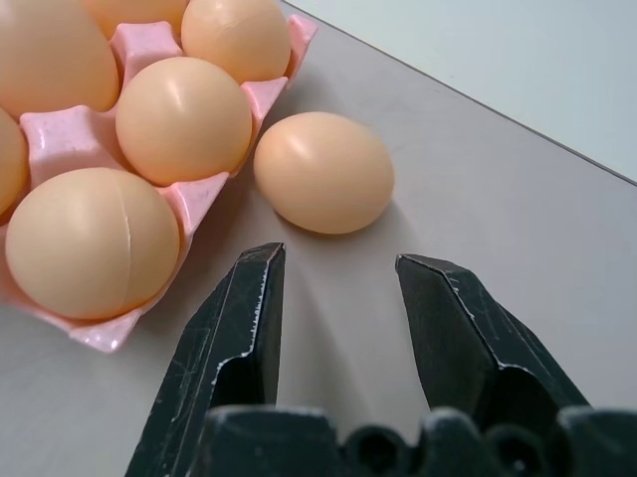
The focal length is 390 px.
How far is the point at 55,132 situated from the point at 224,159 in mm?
47

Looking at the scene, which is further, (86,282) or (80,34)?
(80,34)

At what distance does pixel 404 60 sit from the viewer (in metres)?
0.20

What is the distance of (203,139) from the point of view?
112 mm

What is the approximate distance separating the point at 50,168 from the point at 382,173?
95 millimetres

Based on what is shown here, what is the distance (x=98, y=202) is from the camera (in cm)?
9.2

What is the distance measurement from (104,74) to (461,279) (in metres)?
0.12

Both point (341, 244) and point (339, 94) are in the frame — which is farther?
point (339, 94)

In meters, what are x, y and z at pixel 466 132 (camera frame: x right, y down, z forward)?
(0.070, -0.048, 0.179)

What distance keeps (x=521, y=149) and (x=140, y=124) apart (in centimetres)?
15.9

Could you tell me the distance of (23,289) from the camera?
0.10 m

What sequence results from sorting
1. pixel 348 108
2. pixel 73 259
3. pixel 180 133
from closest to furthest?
pixel 73 259 < pixel 180 133 < pixel 348 108

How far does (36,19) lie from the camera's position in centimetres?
11.2

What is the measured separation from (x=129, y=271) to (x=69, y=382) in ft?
0.15

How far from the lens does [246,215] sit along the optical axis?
139 mm

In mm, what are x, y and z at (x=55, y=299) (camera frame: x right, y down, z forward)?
(-62, 15, 94)

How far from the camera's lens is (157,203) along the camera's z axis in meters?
0.10

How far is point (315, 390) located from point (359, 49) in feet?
0.55

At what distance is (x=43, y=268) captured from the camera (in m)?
0.09

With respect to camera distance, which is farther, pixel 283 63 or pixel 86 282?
pixel 283 63

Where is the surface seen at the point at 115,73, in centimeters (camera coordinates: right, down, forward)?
(-6.5, -5.5, 12.9)

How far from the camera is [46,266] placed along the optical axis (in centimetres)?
9.1

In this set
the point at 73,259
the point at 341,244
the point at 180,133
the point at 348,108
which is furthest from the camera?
the point at 348,108
